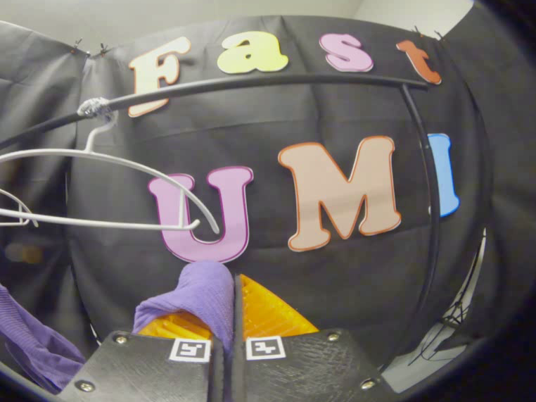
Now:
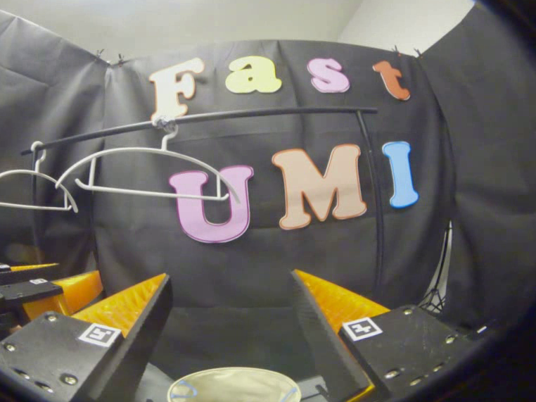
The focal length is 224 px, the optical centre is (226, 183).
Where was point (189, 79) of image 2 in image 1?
[172, 62]
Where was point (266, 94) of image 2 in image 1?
[268, 73]
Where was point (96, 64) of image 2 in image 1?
[73, 55]
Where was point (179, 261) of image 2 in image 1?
[162, 284]
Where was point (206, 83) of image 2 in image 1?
[193, 64]
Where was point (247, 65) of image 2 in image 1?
[245, 42]
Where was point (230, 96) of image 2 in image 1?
[223, 77]
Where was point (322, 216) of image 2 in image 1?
[345, 233]
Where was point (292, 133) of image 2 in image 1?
[305, 122]
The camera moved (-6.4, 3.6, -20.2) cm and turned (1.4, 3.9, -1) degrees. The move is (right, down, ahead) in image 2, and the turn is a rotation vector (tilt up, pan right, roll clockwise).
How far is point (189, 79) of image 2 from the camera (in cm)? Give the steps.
In image 1: (172, 62)
Lens distortion: too large to triangulate
Estimated depth: about 88.8 cm
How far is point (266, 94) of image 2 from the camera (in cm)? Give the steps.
In image 1: (268, 73)
Lens distortion: too large to triangulate
Estimated depth: about 85.0 cm
